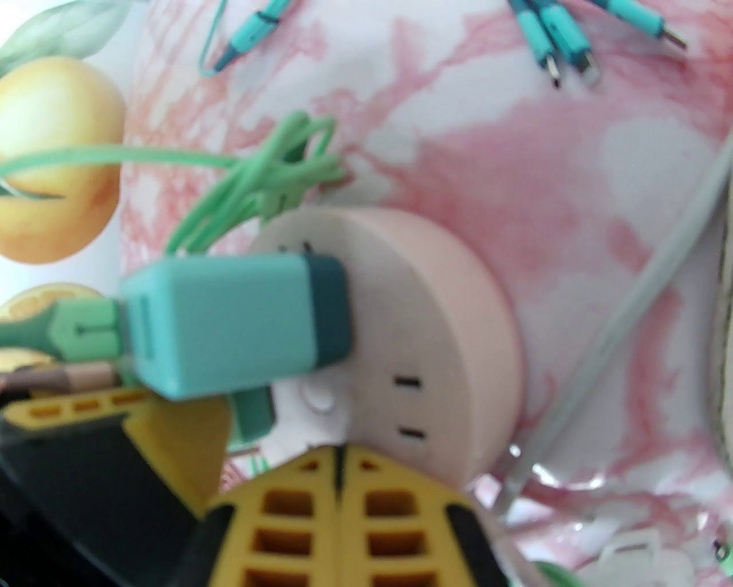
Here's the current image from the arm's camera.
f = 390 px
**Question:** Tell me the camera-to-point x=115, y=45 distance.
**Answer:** 368 mm

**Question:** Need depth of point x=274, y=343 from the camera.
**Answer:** 70 mm

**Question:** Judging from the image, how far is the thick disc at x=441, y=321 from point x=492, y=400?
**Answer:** 23 mm

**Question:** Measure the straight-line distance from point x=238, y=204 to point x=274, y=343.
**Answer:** 58 mm

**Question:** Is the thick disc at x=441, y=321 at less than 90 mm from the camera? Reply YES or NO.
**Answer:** YES

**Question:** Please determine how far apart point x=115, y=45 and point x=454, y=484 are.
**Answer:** 578 mm

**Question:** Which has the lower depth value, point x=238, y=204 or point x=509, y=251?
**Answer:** Point x=509, y=251

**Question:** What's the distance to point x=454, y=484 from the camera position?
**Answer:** 73 mm

